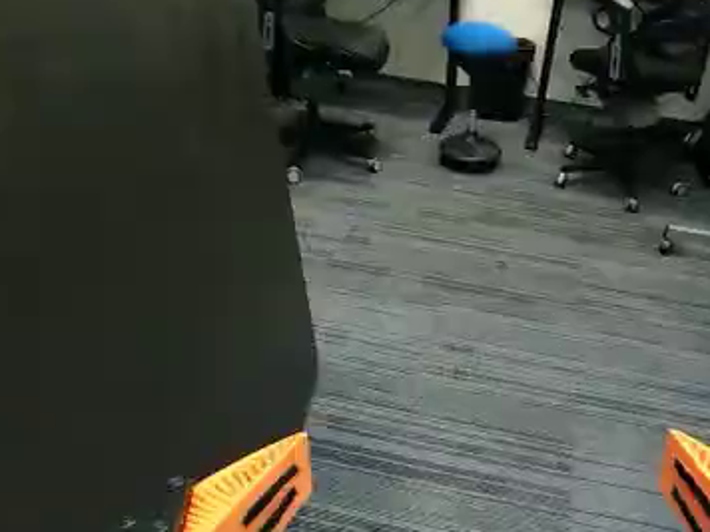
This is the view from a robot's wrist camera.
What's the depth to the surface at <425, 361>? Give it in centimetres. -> approximately 136 cm
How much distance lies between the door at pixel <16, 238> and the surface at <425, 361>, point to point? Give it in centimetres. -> approximately 108 cm
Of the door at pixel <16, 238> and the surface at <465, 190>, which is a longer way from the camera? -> the surface at <465, 190>
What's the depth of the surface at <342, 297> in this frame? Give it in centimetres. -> approximately 162 cm
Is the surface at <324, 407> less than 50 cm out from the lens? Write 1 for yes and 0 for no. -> 0
